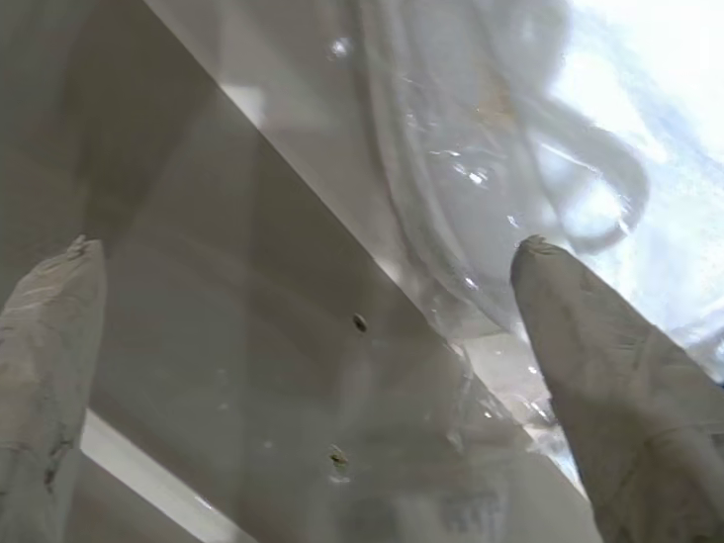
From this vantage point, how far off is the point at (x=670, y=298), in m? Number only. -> 0.244
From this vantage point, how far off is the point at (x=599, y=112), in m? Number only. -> 0.211
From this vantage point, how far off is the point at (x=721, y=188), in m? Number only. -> 0.226
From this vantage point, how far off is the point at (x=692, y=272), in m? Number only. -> 0.241
